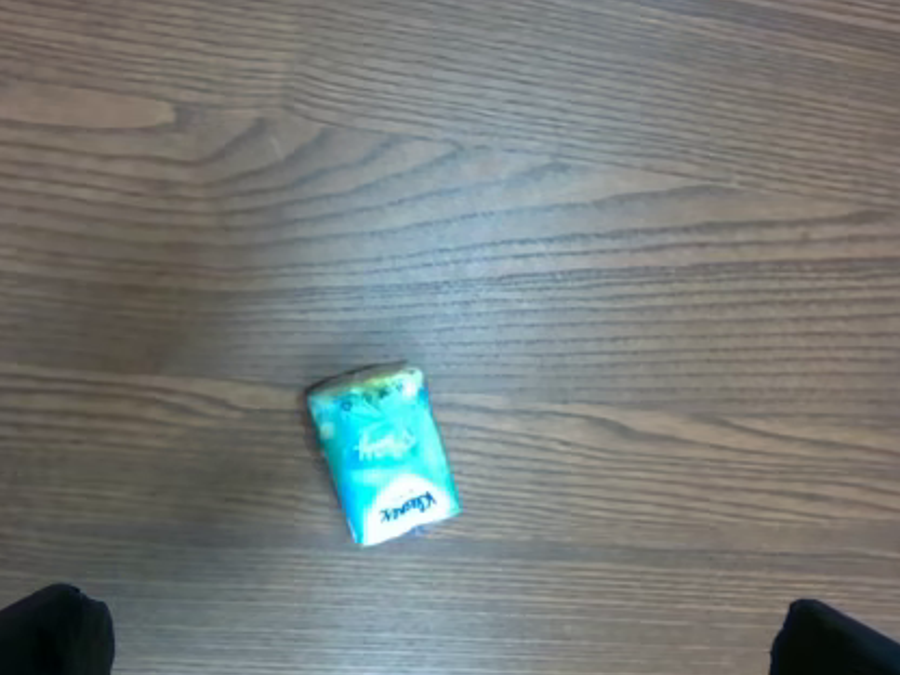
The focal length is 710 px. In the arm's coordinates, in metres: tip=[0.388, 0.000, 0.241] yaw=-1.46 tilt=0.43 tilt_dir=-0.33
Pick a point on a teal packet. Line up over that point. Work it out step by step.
Teal packet: at (368, 407)
Going straight down, the gripper lands at: (341, 422)
Gap right in the image ≈ 0.012 m
Gap up in the image ≈ 0.007 m
Image right, in the arm's axes = (cos(yaw), sin(yaw)) = (cos(-1.46), sin(-1.46)) = (0.111, -0.994)
Image up, in the arm's axes = (-sin(yaw), cos(yaw)) = (0.994, 0.111)
Move = gap right × image right + gap up × image up = 0.012 × (0.111, -0.994) + 0.007 × (0.994, 0.111) = (0.008, -0.011) m
Target = tip + move = (0.388, 0.000) + (0.008, -0.011) = (0.396, -0.011) m
Distance to move = √(0.008² + (-0.011)²) = 0.014 m
Lined up before the move (within 0.02 m)? 0.014 < 0.02, so yes
